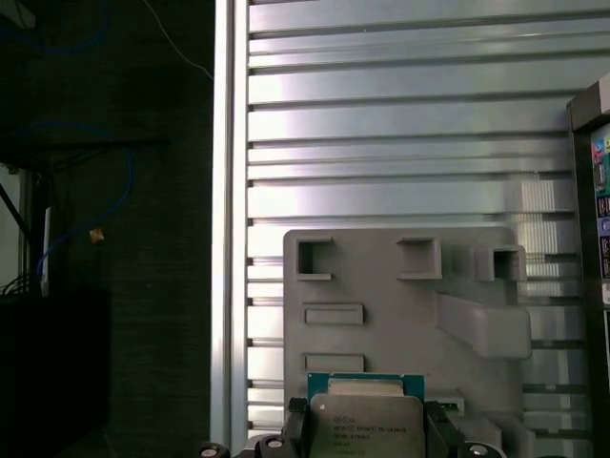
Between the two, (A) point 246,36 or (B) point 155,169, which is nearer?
(A) point 246,36

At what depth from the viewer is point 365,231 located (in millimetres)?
368

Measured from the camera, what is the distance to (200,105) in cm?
134.5

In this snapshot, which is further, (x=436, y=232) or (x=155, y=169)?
(x=155, y=169)

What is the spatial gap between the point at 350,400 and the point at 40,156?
1.61 m

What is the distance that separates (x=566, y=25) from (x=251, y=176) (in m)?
0.36

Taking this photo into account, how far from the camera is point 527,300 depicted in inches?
14.15

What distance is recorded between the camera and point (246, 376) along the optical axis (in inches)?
15.04

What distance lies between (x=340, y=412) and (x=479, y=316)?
0.396 ft

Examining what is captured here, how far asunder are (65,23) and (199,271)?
1.08 meters

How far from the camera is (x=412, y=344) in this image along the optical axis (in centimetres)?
35.8

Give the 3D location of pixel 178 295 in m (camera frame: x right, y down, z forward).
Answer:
(-0.436, 0.210, 1.307)

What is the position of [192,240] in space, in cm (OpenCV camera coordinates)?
(-39.1, 2.2, 131.3)

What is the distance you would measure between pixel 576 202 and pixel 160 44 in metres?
1.45

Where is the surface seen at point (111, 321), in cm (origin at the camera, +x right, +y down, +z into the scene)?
(-67.9, 30.3, 131.5)

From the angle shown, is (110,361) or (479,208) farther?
(110,361)

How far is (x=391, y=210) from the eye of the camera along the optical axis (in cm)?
38.3

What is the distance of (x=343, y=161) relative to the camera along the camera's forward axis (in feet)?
1.29

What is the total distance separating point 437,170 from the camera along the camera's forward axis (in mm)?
378

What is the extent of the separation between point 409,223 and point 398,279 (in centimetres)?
5.9

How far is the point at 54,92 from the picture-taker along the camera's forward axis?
1.40 meters
